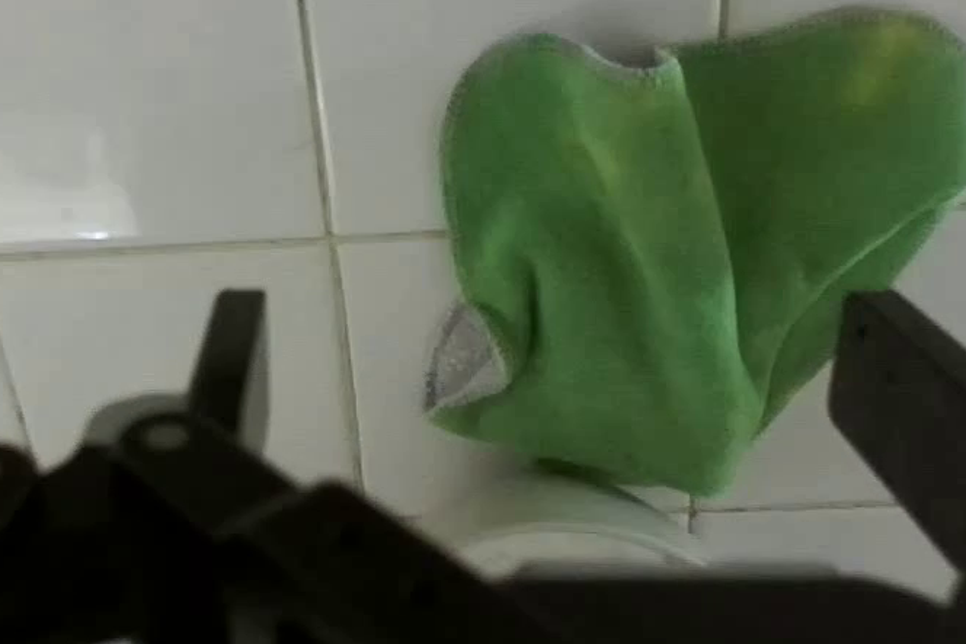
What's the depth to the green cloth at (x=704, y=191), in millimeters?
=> 273mm
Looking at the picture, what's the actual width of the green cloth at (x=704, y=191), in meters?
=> 0.125m
